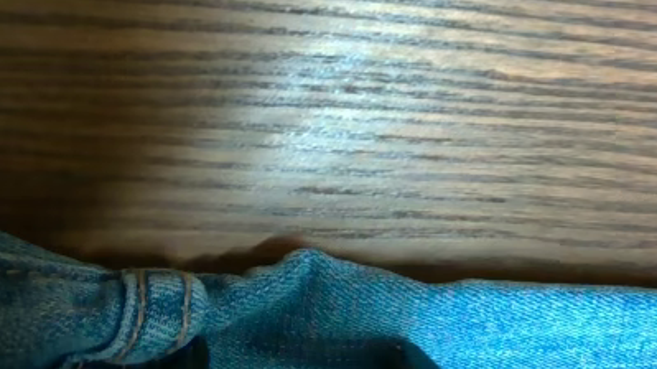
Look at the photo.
Operator: Depth of the spot at pixel (419,79) from the viewer?
Robot: 3.9 inches
Operator: Please give distance of the spot at pixel (68,163) from the spot at pixel (451,65).
Robot: 2.8 inches
Operator: What is the distance between the spot at pixel (475,117) and the spot at pixel (433,277), measured point to point?
Robot: 1.3 inches
Operator: Camera distance of the spot at pixel (256,186)?
Robot: 3.8 inches
Operator: does the camera sit more than 5.6 inches from the spot at pixel (475,117)
Robot: No
Operator: How far from the camera would you say the spot at pixel (89,256) is?
Robot: 3.7 inches
